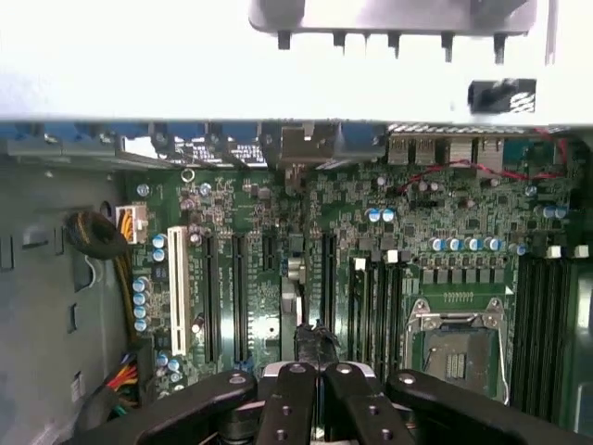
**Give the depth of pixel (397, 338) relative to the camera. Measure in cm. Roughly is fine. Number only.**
26

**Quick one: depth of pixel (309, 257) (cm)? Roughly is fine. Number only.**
25

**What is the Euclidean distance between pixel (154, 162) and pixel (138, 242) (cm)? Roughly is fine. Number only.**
7

